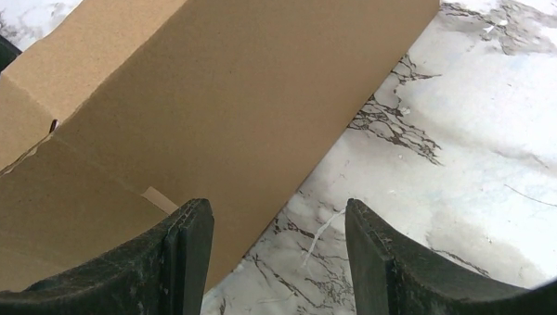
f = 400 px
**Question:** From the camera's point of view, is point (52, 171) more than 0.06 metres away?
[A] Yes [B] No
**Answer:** A

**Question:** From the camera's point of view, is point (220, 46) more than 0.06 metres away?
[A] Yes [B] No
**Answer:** A

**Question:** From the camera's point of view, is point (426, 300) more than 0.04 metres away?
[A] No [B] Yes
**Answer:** B

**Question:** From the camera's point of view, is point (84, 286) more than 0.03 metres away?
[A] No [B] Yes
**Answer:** B

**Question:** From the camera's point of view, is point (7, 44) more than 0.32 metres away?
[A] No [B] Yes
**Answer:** A

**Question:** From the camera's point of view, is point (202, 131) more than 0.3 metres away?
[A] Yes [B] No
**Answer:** B

